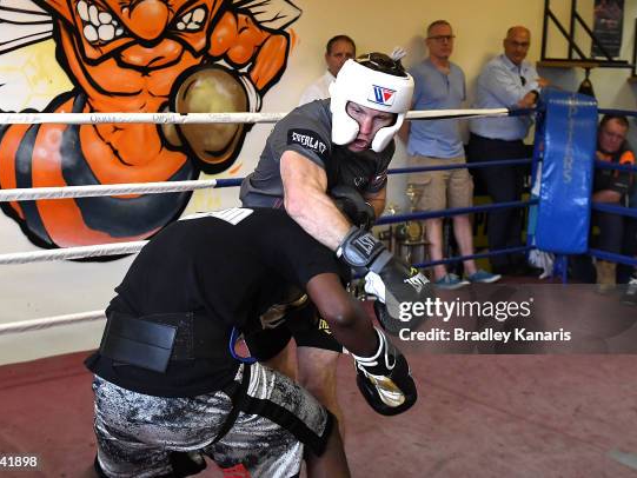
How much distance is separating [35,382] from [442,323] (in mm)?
2187

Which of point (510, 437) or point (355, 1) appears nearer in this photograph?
point (510, 437)

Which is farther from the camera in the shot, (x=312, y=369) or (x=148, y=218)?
(x=148, y=218)

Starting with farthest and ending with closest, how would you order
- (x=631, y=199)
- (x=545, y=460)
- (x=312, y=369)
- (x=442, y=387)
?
(x=631, y=199) > (x=442, y=387) > (x=545, y=460) > (x=312, y=369)

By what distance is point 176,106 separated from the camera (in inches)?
198

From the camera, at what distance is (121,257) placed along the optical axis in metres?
4.90

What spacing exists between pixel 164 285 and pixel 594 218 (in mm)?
4603

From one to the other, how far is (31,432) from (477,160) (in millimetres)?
3810

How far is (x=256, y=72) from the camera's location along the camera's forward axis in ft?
17.6

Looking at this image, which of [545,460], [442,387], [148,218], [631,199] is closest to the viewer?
[545,460]

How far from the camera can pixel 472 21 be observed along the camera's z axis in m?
6.57

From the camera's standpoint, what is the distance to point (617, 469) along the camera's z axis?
3256 millimetres

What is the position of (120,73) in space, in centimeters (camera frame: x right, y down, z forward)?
(-102, -85, 479)

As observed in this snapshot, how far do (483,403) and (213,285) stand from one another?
7.45 ft

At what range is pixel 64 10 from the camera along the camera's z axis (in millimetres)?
4534

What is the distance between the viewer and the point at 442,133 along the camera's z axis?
596cm

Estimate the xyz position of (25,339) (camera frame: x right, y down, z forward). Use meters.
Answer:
(-1.43, 0.49, 4.56)

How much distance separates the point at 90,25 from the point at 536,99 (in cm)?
294

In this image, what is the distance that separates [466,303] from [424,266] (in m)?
0.45

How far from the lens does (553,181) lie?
5.84 metres

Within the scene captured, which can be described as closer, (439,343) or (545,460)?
(545,460)

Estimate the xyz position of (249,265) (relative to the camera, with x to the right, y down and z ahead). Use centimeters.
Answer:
(-15, 6, 195)

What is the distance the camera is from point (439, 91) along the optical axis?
19.5ft
